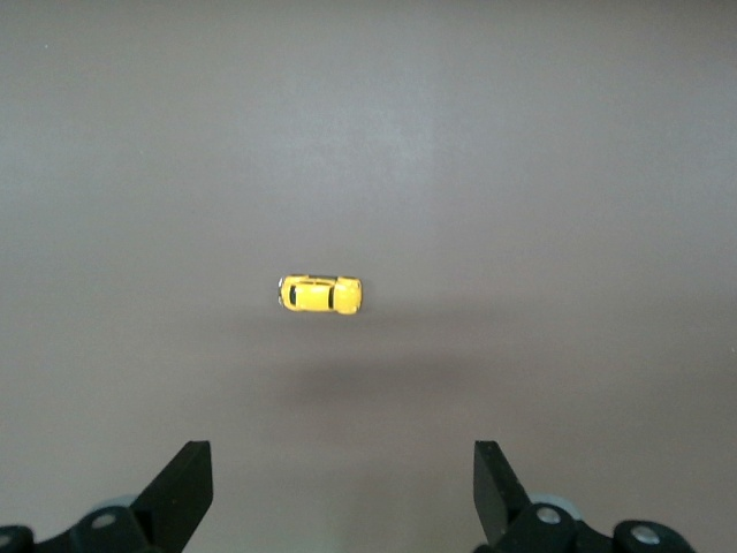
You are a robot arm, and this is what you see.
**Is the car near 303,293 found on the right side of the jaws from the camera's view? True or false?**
False

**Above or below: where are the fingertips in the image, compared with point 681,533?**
Above

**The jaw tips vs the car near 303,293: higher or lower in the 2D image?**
Lower

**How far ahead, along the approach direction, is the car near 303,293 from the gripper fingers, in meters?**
0.409 m

